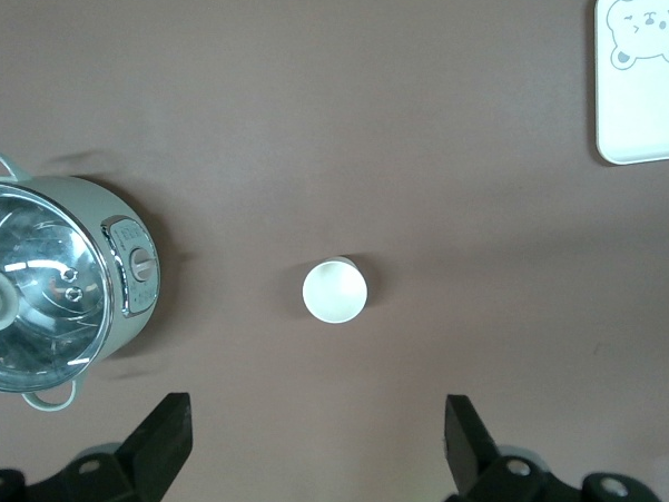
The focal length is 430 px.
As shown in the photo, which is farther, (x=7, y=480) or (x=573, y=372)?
(x=573, y=372)

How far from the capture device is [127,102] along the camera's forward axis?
0.571 metres

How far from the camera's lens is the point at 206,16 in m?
0.547

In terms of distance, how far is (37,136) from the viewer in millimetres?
585

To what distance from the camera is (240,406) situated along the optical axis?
64.1 cm

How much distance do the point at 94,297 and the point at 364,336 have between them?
1.187 feet

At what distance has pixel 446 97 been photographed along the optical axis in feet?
1.804

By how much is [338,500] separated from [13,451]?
0.509 meters

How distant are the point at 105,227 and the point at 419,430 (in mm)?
504

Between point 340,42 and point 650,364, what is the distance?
618mm

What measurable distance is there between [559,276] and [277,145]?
422mm

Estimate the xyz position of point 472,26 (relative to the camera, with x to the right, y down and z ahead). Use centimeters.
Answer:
(17.2, -28.1, 53.3)

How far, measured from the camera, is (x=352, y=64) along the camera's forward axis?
54.9 cm

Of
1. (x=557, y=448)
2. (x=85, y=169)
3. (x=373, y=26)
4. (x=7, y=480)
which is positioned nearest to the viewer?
(x=7, y=480)

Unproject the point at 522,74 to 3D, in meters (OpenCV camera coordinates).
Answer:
(0.239, -0.224, 0.540)

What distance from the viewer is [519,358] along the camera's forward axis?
607 millimetres

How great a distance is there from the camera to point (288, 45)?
1.800 feet

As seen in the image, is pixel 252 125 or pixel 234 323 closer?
pixel 252 125

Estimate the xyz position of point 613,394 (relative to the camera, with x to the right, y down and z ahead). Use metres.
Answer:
(0.406, 0.209, 0.609)

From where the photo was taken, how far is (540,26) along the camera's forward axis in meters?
0.529

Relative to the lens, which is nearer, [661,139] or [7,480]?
[7,480]

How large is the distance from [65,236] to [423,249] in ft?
1.525

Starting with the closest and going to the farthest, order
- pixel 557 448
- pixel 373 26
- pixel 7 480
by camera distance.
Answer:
pixel 7 480, pixel 373 26, pixel 557 448
